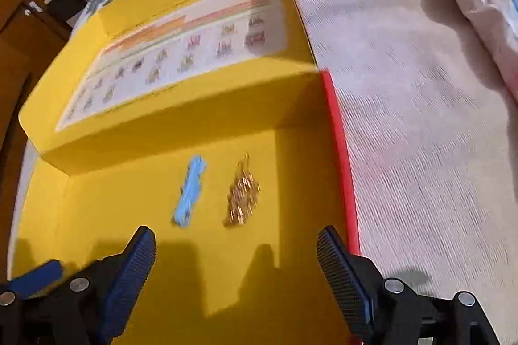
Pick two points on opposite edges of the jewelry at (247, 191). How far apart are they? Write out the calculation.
Actual size ≈ 2.3 cm
Opposite edges: (229, 187), (259, 195)
Size in pixels = √((259 - 229)² + (195 - 187)²) = 31 px
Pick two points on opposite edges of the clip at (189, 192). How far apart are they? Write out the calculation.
Actual size ≈ 5.8 cm
Opposite edges: (179, 226), (201, 156)
Size in pixels = √((201 - 179)² + (226 - 156)²) = 73 px
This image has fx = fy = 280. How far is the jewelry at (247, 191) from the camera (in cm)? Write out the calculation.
Depth = focal length · actual size / size in pixels = 280 · 2.3 / 31 = 20.8 cm
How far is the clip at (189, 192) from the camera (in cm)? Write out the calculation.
Depth = focal length · actual size / size in pixels = 280 · 5.8 / 73 = 22.2 cm
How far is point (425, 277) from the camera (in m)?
0.128
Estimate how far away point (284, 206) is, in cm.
18.2
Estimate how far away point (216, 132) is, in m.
0.222
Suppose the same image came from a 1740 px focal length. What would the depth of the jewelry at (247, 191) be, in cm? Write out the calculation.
Depth = focal length · actual size / size in pixels = 1740 · 2.3 / 31 = 129.1 cm
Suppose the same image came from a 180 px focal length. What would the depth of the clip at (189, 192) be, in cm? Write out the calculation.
Depth = focal length · actual size / size in pixels = 180 · 5.8 / 73 = 14.3 cm
